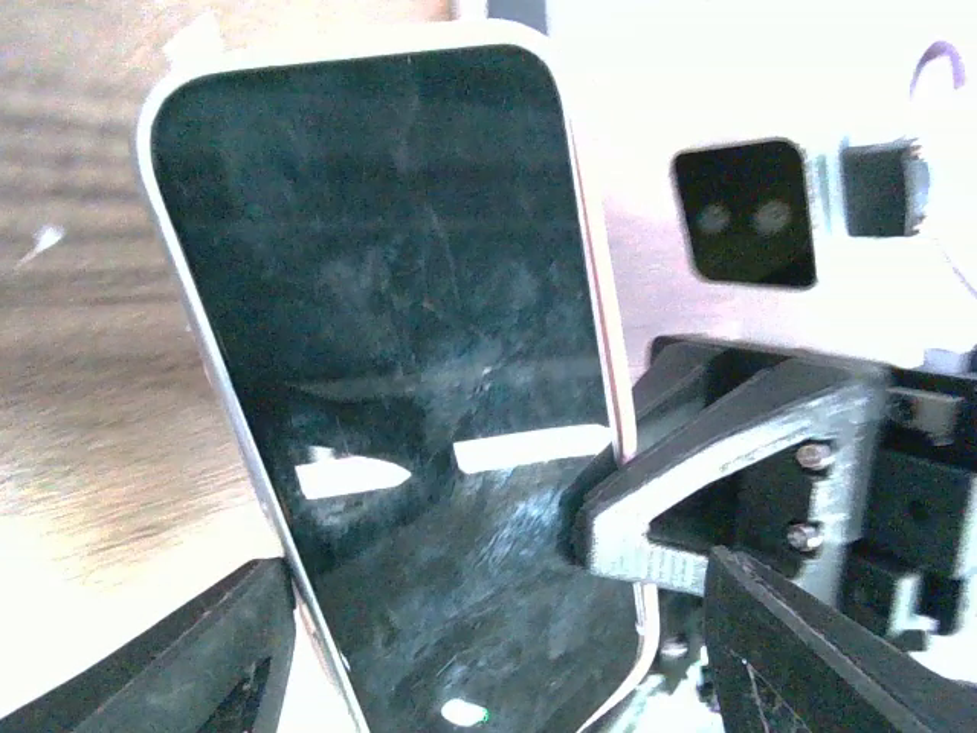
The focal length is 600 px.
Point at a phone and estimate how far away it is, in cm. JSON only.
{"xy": [377, 213], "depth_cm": 9.2}
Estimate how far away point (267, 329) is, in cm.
8.8
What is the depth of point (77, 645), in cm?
15.3
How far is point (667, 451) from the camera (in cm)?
13.0
